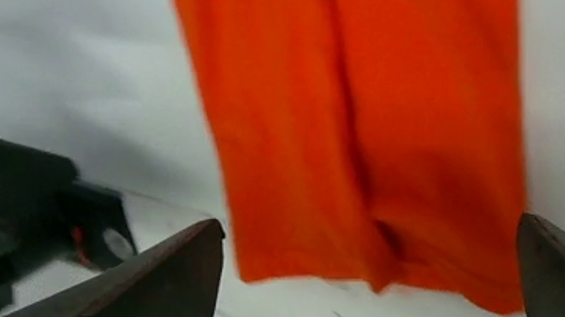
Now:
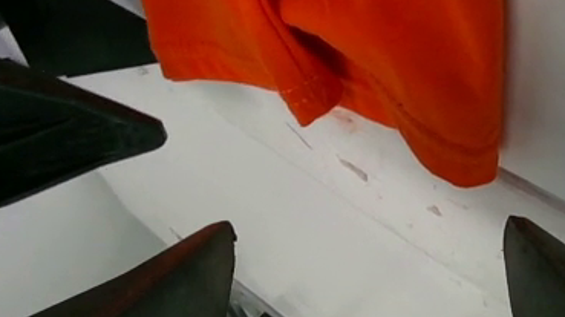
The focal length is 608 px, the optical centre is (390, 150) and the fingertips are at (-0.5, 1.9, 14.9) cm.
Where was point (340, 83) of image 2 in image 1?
[401, 266]
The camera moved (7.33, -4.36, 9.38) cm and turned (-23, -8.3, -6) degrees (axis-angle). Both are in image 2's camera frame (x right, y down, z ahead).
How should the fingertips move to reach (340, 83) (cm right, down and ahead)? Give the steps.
Same point in image 1: (401, 266)
Lens distortion: small
With the camera's turn undone = (401, 266) rotated by (23, 8.3, 6) degrees = (492, 24)
Parallax in x = 492 - 340 = 152 px
Pixels from centre = 492 - 390 = 102 px
Depth = (focal length * move right - pixels from centre * move ahead) / parallax = (608 * 7.33 - 102 * 9.38) / 152 = (4456.64 - 956.76) / 152 = 3499.88 / 152 = 23.0 cm
Right of the camera = (x - centre x) * depth / focal length = (340 - 390) * 23.0 / 608 = -1.9 cm
Down from the camera = (y - centre y) * depth / focal length = (83 - 150) * 23.0 / 608 = -2.5 cm
From the fingertips = (right, down, depth) - fingertips = (-1.9, -2.5, 23.0) - (-0.5, 1.9, 14.9) = (-1.4, -4.4, 8.1) cm
Between the fingers? no
